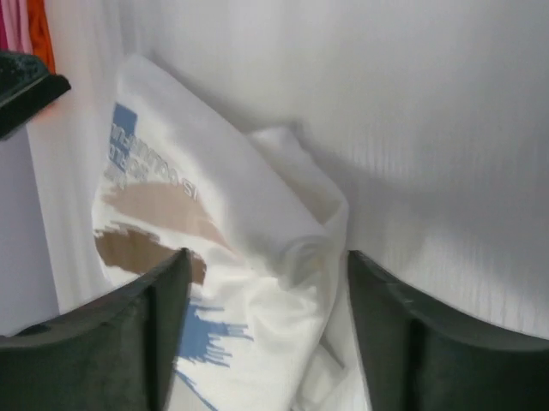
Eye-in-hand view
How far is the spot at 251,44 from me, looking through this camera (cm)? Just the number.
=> 21.8
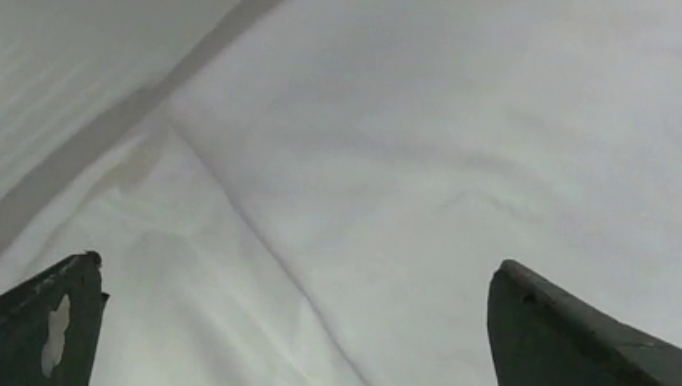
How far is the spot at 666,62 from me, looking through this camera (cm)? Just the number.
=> 28.1
